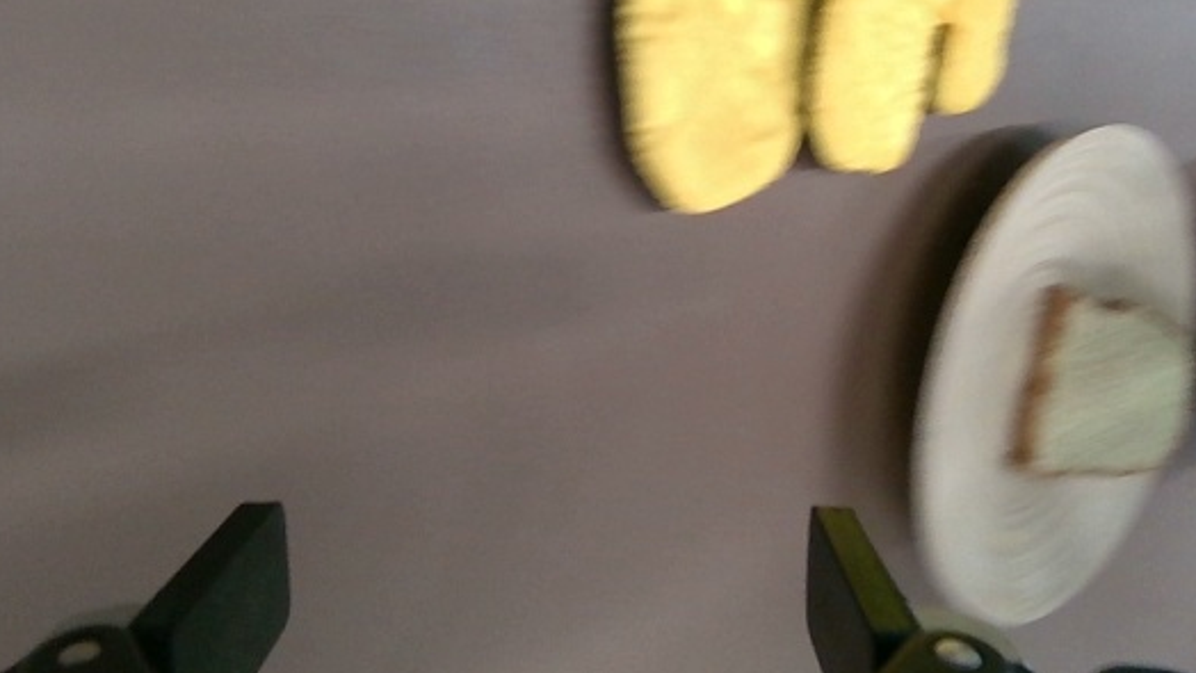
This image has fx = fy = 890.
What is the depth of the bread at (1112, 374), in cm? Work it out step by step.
Actual span ≈ 11.6 cm
Edges: (1092, 472), (1127, 304)
Span in the image = √((1127 − 1092)² + (472 − 304)²) = 172 px
Distance from the camera = focal length × actual span / span in the image = 890 × 11.6 / 172 = 60.0 cm
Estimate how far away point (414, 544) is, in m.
0.317
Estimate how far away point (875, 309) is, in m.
0.462
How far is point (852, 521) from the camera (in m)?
0.142
